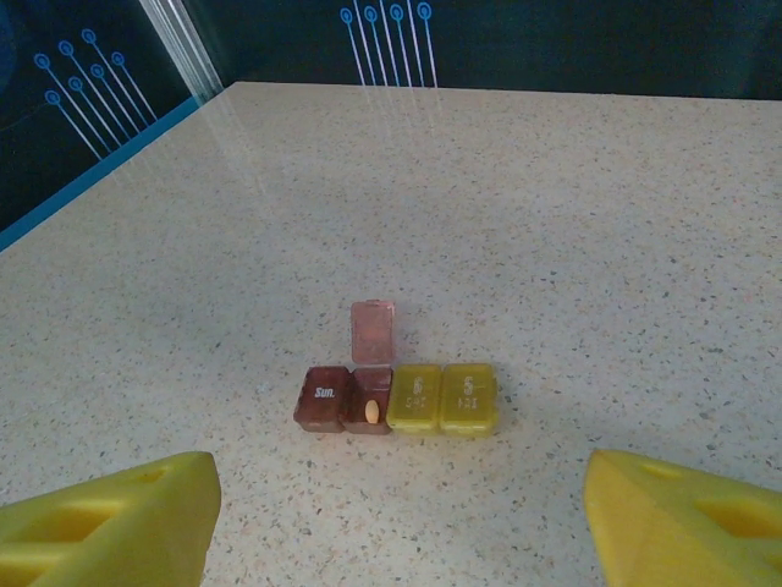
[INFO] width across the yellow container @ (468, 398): 3cm
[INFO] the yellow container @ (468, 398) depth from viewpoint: 26cm
